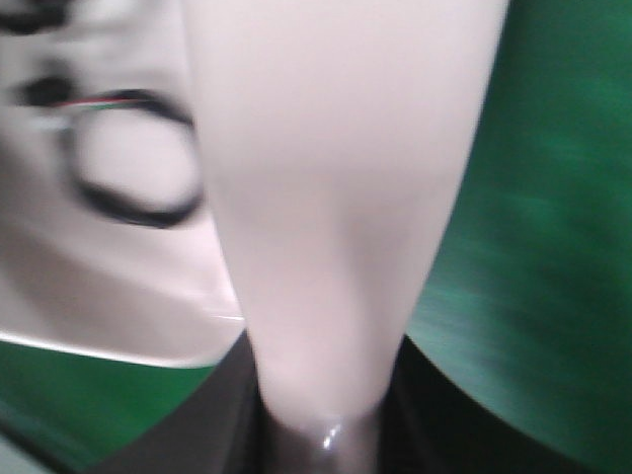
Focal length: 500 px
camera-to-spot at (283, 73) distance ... 7 cm.
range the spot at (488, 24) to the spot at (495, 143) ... 8 cm.
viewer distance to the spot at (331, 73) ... 7 cm.
